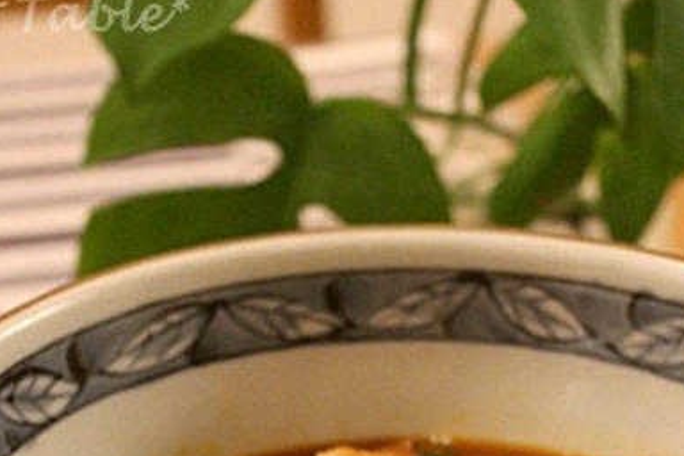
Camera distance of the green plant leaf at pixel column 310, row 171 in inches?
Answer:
23.8 inches
